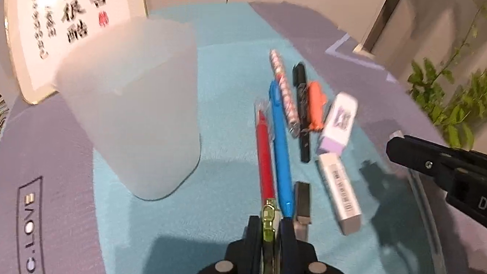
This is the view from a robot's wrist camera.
Of the two, the short orange marker and the long white block eraser, which is closest to the camera?
Answer:
the long white block eraser
What is the longest measurement of the long white block eraser?
Answer:
approximately 6.5 cm
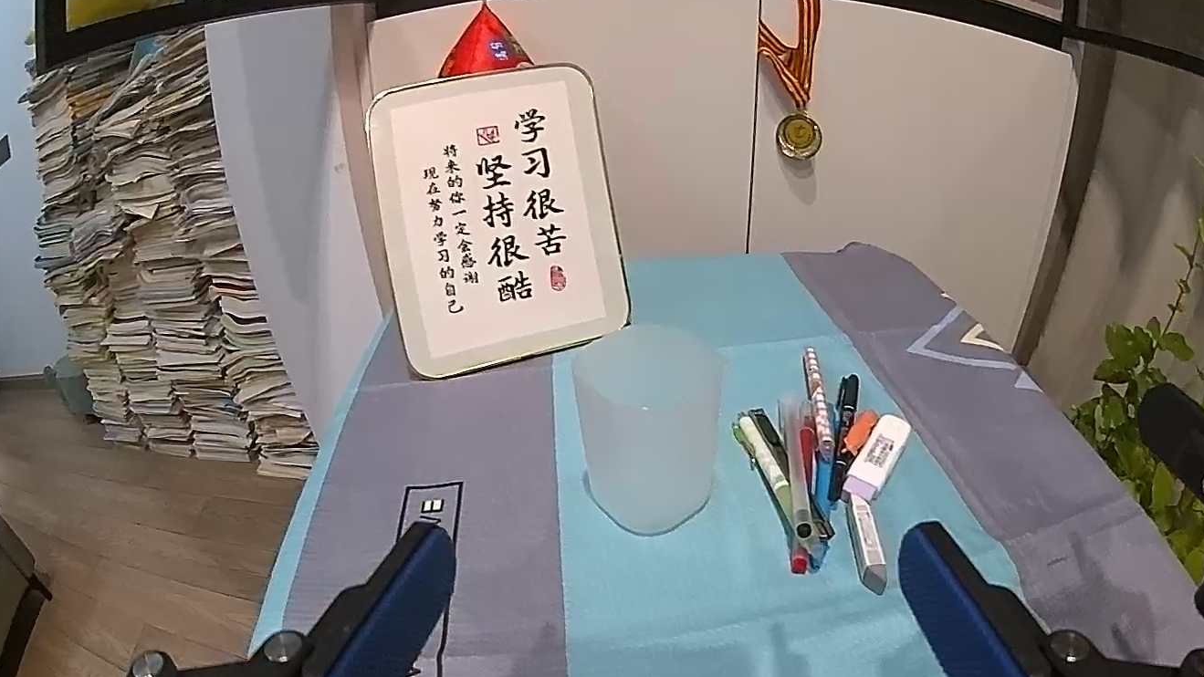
Of the two, the framed calligraphy sign and the grey marker, which is closest to the camera?
Answer:
the grey marker
What is the longest measurement of the frosted translucent cup?
Answer:
approximately 11.6 cm
